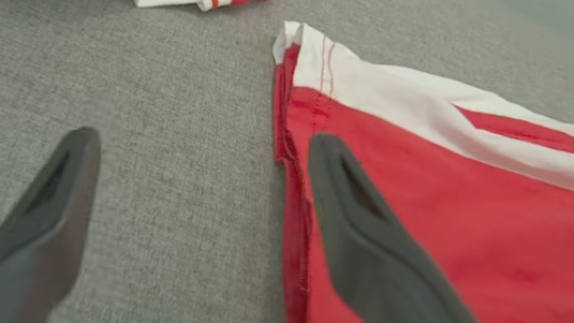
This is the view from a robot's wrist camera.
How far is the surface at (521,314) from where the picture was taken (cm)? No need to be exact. 19 cm
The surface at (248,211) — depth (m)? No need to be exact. 0.17 m
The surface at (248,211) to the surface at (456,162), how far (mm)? 96 mm
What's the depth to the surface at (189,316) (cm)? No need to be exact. 14 cm
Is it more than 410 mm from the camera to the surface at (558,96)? no
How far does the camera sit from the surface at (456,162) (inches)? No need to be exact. 9 in
